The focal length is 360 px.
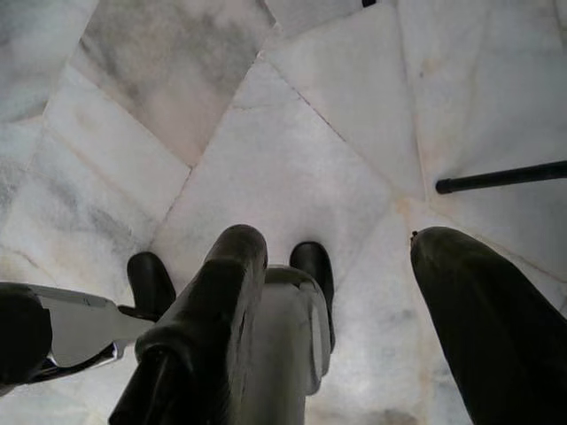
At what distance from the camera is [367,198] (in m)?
0.606

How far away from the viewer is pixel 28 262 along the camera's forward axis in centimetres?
68.1

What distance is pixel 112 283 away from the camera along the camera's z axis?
66.1 cm

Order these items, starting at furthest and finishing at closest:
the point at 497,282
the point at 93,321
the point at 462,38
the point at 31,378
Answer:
the point at 462,38
the point at 93,321
the point at 31,378
the point at 497,282

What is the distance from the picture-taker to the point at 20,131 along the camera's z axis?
0.678m

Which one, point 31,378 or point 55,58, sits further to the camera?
point 55,58

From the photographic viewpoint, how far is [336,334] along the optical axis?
61.7cm

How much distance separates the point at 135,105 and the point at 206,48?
0.543 feet

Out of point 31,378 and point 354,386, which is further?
point 354,386

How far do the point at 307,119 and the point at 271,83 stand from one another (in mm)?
88

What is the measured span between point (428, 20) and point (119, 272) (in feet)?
2.267

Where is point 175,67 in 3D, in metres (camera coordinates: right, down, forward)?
(-0.193, -0.255, 0.638)

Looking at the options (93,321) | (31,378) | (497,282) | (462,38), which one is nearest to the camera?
(497,282)

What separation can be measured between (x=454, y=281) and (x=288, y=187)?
546 mm

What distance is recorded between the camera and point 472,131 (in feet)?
1.921

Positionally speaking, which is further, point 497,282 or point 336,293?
point 336,293

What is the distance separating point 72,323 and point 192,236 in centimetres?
28.2

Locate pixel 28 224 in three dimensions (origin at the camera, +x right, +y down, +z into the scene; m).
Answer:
(-0.484, 0.025, 0.680)

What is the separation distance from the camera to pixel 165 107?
2.106ft

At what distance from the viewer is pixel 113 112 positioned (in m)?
0.654

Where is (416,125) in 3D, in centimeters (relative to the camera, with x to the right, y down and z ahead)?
(21.9, -14.2, 59.5)

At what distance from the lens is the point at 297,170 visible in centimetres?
61.8

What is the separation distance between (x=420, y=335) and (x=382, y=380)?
0.330ft
